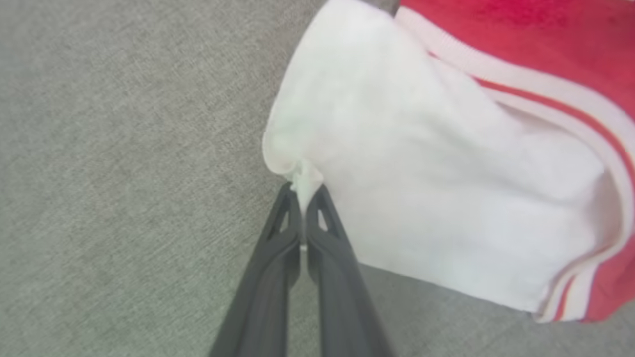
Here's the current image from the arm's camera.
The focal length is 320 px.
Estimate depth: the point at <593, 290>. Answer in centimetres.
11.6
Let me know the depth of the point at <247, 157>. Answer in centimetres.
13.1
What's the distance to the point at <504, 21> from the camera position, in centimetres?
12.1
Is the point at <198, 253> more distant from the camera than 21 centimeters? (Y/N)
N
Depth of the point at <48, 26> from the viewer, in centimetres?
14.3
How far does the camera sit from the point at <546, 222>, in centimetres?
11.0
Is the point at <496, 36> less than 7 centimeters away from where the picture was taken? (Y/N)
N
